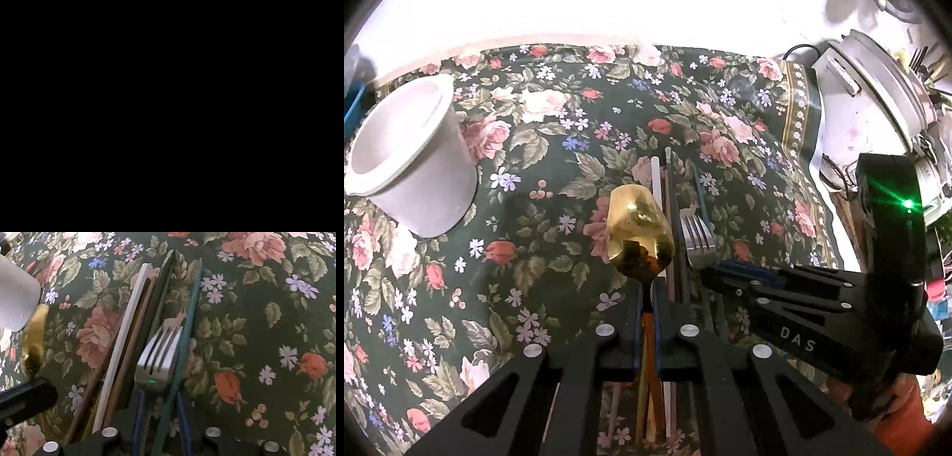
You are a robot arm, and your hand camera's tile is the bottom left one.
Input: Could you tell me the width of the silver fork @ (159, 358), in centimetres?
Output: The silver fork @ (159, 358): about 2.2 cm.
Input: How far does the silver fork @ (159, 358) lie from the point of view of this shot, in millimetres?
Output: I'd estimate 124 mm.
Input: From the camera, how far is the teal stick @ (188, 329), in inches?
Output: Around 5.3 in.
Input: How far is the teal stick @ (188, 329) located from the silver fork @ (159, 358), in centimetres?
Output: Approximately 3.0 cm.
